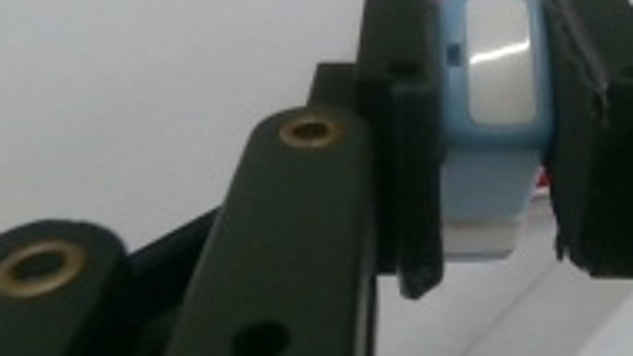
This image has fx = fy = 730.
- the surface at (354, 144) range from camera: 3.1 in
- the small pale-blue block at (488, 98) range from camera: 3.9 in
- the surface at (538, 334) range from camera: 7.2 in
- the surface at (21, 158) range from camera: 8.3 in
- the surface at (38, 327) range from camera: 2.4 in
- the surface at (461, 221) range from camera: 4.7 in
